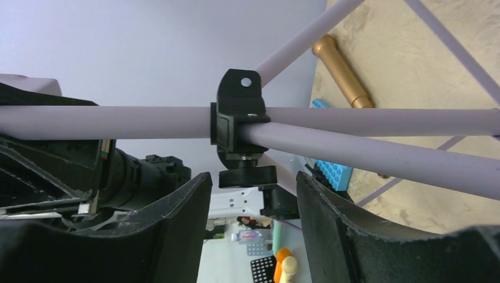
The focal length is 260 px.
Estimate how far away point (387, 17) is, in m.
0.369
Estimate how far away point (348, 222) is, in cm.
7.4
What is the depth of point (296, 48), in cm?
18.2
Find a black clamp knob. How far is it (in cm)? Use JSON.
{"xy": [238, 109], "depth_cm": 14.0}
